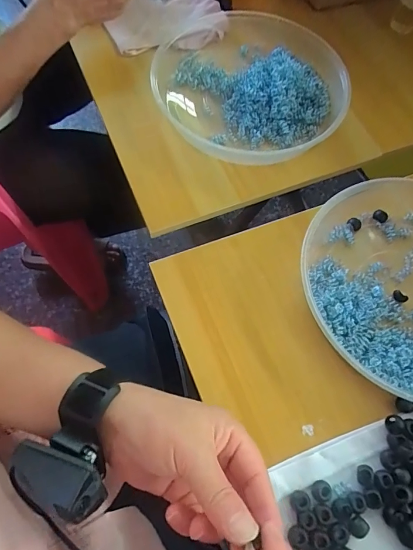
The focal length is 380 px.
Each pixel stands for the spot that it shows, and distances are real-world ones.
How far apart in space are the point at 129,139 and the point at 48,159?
0.237 meters

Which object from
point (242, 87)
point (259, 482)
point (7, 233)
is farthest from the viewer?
point (7, 233)

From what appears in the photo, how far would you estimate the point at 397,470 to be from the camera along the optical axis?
1.017 feet

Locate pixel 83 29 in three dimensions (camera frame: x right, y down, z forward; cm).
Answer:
(-15.3, -30.7, 48.5)

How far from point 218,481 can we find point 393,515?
0.531 ft

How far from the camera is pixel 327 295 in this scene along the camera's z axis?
1.202 feet

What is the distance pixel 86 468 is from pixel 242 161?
33.5 cm

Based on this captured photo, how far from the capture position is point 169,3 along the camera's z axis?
0.535 metres

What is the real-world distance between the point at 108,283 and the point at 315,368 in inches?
26.77

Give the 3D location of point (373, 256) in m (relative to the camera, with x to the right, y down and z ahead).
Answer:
(0.179, -0.020, 0.406)

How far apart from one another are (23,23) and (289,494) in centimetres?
52.9

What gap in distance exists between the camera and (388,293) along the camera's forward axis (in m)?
0.383

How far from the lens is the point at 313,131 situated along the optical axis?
0.461 metres

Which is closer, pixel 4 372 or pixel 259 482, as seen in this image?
pixel 259 482

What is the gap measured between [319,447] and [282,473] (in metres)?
0.040

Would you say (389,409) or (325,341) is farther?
(325,341)

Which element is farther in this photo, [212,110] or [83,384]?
[212,110]

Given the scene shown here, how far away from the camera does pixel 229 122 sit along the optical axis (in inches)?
18.09

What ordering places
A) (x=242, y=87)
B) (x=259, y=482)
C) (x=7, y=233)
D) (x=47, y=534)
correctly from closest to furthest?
(x=259, y=482), (x=47, y=534), (x=242, y=87), (x=7, y=233)

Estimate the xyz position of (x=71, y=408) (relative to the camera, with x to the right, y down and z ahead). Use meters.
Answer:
(-0.093, 0.093, 0.268)

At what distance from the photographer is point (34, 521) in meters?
0.289

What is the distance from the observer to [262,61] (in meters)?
0.480

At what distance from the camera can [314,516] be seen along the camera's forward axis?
11.64 inches
